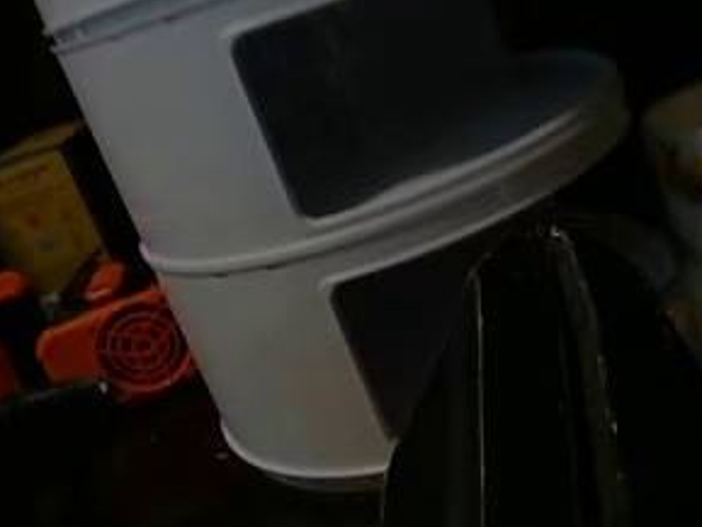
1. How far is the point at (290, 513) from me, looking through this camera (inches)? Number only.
16.9
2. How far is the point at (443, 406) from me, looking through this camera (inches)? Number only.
3.1
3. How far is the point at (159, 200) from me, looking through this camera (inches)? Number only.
15.7
